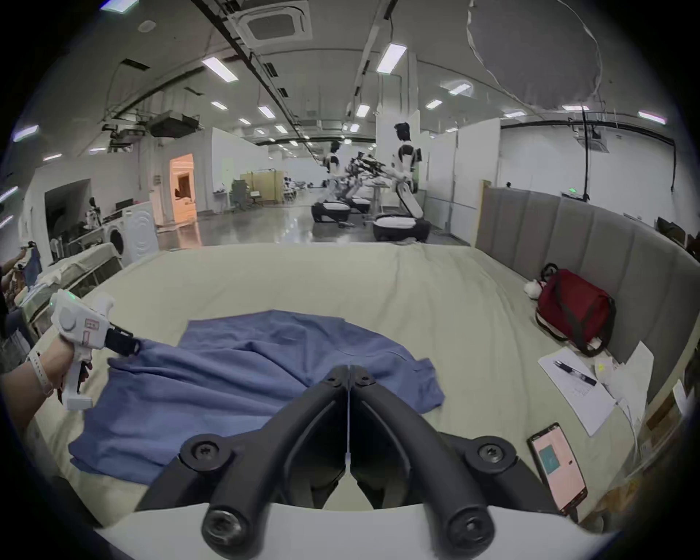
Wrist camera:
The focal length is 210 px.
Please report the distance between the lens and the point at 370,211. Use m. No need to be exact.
4.7
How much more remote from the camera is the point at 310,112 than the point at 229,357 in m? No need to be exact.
6.1
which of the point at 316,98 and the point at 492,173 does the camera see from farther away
point at 316,98
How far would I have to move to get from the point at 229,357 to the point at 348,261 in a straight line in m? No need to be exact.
0.5
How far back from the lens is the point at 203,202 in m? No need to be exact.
5.4
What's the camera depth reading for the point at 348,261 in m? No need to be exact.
0.8
